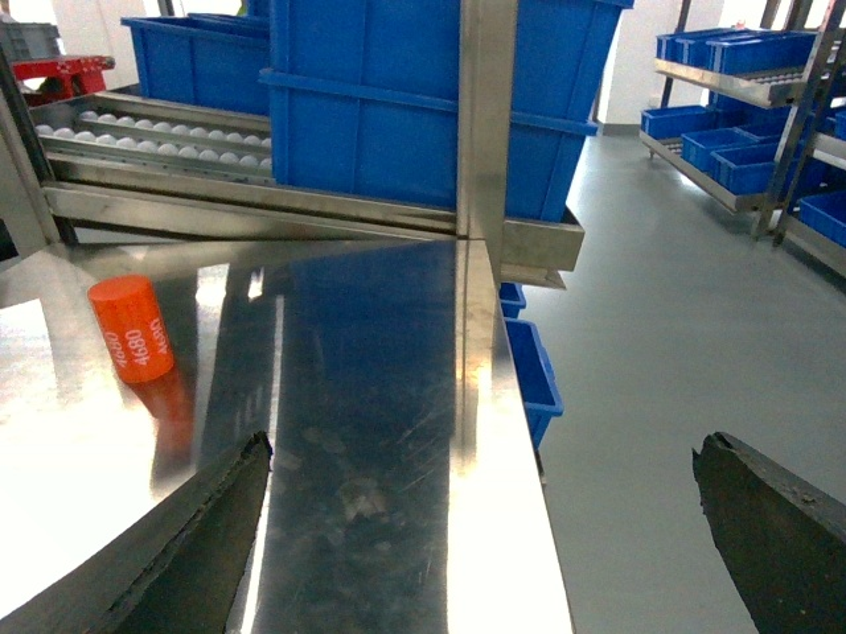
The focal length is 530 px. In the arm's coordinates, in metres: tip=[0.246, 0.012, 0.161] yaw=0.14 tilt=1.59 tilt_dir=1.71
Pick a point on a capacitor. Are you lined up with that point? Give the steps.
Capacitor: at (130, 329)
Going straight down, the gripper lands: below the image
Error right in the image ≈ -0.262 m
Error up in the image ≈ 0.290 m
Image right, in the arm's axes = (cos(yaw), sin(yaw)) = (cos(0.14), sin(0.14)) = (0.990, 0.140)
Image up, in the arm's axes = (-sin(yaw), cos(yaw)) = (-0.140, 0.990)
Move = error right × image right + error up × image up = -0.262 × (0.990, 0.140) + 0.290 × (-0.140, 0.990) = (-0.300, 0.250) m
Goal = tip + move = (0.246, 0.012) + (-0.300, 0.250) = (-0.054, 0.262) m
Length of the move = √((-0.300)² + 0.250²) = 0.391 m
Lined up (within 0.02 m)? 0.391 ≥ 0.02, so no
